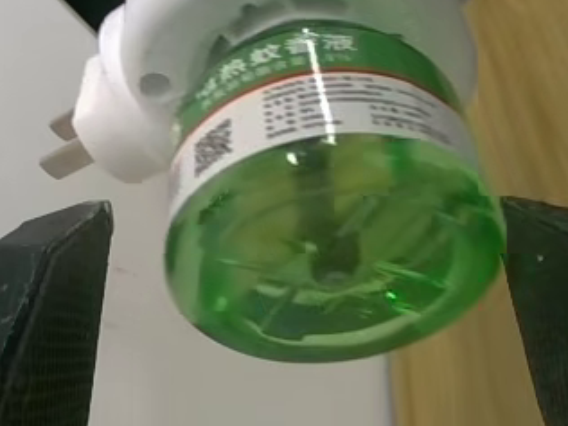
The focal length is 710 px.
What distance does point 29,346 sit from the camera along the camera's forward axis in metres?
0.066

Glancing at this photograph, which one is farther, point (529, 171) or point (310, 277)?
point (529, 171)

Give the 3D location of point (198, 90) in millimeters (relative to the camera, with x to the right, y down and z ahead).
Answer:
(-12, -17, 98)

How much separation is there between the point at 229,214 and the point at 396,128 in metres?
0.022

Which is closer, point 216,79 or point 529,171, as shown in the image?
point 216,79

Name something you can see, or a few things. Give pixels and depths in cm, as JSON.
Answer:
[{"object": "green bottle", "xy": [328, 204], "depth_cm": 8.4}]

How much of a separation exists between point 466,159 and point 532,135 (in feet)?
1.274

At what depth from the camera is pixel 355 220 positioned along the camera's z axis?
0.086 meters

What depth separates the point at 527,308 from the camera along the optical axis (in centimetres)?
9.3

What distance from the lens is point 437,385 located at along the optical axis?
393 millimetres

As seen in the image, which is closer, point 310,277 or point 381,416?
point 310,277

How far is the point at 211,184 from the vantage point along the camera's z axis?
0.082 m

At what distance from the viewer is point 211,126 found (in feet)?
0.285

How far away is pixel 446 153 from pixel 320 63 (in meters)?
0.019

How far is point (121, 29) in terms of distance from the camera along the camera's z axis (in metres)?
0.110

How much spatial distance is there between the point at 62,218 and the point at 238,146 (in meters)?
0.025

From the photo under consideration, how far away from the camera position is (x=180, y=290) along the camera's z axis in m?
0.093

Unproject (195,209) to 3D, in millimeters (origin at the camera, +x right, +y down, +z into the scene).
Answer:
(-11, -1, 84)
